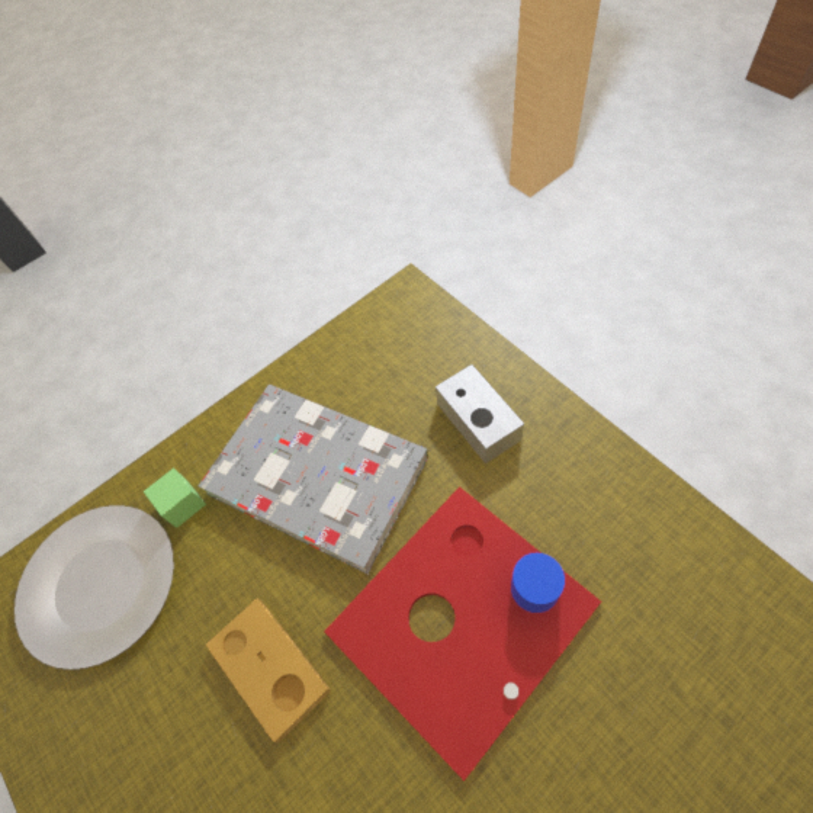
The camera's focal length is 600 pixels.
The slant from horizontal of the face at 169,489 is 0 deg.
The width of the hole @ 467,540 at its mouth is 3.6 cm.
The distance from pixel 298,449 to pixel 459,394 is 21.0 cm.
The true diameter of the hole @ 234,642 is 2.6 cm.
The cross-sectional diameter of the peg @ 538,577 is 5.1 cm.
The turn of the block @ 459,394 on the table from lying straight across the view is 57 deg.
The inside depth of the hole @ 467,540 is 0.9 cm.
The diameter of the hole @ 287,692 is 3.5 cm.
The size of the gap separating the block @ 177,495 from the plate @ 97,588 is 1.1 cm.
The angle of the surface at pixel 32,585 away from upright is 80 deg.
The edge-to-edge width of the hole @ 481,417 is 2.8 cm.
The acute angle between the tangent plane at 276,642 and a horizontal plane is 0 deg.
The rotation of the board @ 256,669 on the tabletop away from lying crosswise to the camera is 47 deg.
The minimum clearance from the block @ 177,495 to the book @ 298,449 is 0.8 cm.
